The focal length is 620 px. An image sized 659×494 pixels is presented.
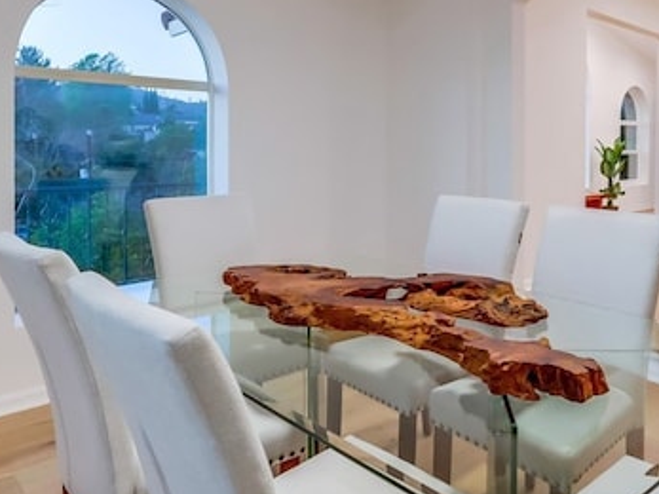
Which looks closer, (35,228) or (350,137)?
(35,228)

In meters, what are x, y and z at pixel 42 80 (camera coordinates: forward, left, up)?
(3.11, 1.33, 0.80)

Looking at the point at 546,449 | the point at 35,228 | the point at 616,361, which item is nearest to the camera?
the point at 546,449

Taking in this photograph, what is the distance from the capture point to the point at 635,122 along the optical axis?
8.37m

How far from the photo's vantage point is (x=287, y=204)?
3.76 meters

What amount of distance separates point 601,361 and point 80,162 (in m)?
2.68

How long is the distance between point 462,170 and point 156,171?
175cm

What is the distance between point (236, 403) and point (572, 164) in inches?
176

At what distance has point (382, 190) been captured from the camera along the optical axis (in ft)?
13.7

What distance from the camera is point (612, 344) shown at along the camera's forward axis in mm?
1729

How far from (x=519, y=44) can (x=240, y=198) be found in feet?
6.33

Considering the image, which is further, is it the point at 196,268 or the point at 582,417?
the point at 196,268

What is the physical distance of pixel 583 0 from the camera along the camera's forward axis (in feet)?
14.7

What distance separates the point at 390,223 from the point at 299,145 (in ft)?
2.80

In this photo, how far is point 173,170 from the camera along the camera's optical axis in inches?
143

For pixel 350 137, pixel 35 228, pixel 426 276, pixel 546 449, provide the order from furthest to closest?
pixel 350 137
pixel 35 228
pixel 426 276
pixel 546 449

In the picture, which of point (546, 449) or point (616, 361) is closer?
point (546, 449)

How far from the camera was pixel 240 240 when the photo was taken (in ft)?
9.17

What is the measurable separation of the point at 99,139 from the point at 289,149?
1.00 metres

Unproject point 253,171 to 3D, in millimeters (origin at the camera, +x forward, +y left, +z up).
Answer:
(3600, 416, 435)

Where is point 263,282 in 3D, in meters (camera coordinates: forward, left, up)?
(2.16, 0.21, -0.11)

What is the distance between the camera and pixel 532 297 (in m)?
2.17

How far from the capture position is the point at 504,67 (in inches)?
138
